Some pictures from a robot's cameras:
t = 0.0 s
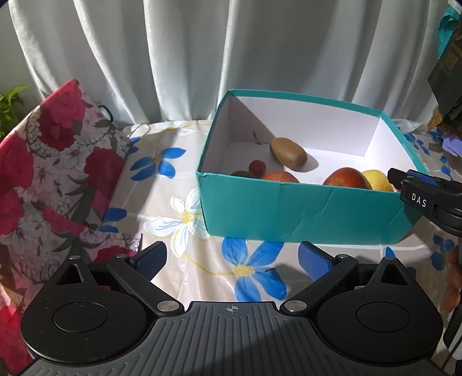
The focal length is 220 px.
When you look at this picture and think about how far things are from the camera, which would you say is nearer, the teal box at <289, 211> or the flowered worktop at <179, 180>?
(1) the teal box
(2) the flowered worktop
1
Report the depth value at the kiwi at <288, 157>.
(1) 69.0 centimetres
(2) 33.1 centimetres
2
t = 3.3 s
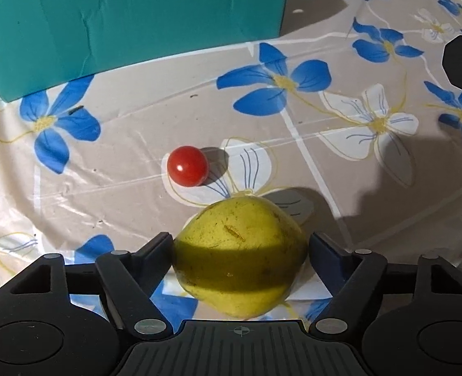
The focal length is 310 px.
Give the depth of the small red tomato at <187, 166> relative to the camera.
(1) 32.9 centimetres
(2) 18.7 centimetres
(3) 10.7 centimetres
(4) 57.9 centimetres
2
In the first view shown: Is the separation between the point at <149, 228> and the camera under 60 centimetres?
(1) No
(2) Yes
2
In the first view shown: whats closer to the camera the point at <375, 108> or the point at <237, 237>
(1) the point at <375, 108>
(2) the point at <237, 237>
2
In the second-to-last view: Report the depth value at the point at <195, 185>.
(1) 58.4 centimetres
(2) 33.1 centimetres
2
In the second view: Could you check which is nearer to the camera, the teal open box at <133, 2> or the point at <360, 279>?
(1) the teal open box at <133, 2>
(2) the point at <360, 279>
2
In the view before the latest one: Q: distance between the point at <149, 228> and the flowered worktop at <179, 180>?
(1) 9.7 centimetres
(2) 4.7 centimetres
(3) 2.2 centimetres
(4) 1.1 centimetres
1
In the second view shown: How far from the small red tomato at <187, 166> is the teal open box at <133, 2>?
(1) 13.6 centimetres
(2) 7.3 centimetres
1
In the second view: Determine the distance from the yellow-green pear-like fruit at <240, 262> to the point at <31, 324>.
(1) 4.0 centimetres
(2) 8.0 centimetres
2
